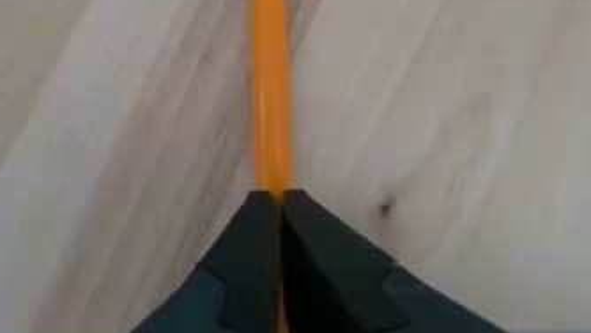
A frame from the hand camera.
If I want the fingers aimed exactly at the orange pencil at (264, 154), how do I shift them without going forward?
0.1 inches left / 0.6 inches up

